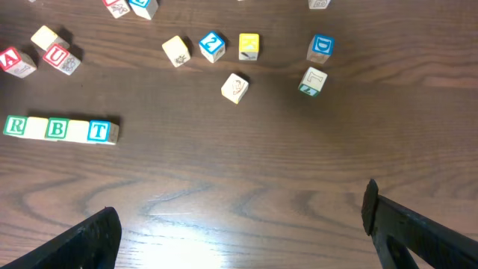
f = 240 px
Going 10 centimeters along the direction the fingers point: short of the pale block near (x=234, y=88) still?
(1) Yes
(2) No
Answer: (1) Yes
What distance is the green block near (x=16, y=124) from the robot's fingertips?
(1) 41.0 centimeters
(2) 7.2 centimeters
(3) 23.0 centimeters
(4) 12.9 centimeters
Answer: (1) 41.0 centimeters
In the left-right direction, how far is the pale block near (x=234, y=88) from the fingers in centimeters?
Answer: left 0.5 centimeters
